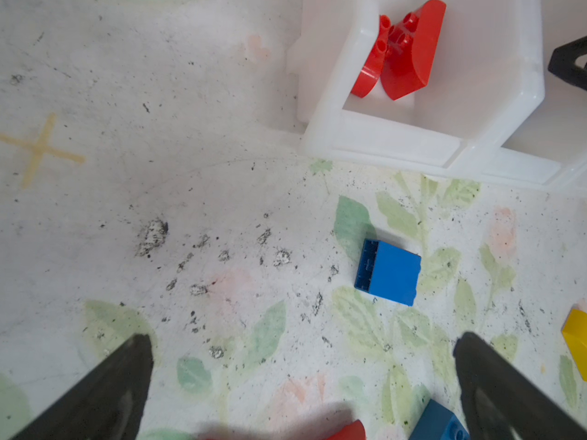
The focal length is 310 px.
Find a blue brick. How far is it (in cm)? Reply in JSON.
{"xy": [388, 272], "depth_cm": 19.3}
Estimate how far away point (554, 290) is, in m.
0.304
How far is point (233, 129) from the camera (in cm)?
17.1
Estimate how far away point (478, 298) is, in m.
0.251
